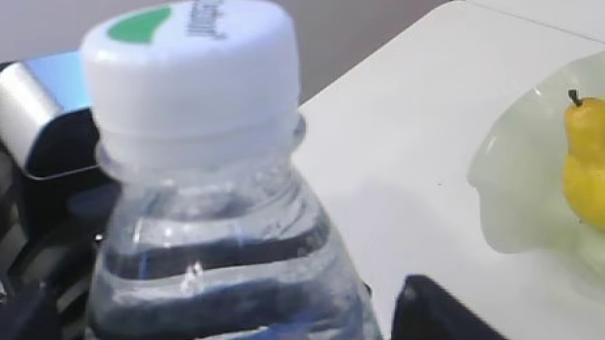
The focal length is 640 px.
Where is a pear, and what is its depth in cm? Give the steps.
Location: (604, 168)
Endpoints: (603, 99), (603, 231)
Size in pixels = 231 − 99 = 132 px
Physical size ≈ 8.7 cm
Depth = focal length × physical size ÷ size in pixels = 640 × 8.7 ÷ 132 = 42.2 cm
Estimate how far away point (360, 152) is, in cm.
68.0
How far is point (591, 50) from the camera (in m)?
0.582
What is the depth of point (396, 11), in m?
1.263
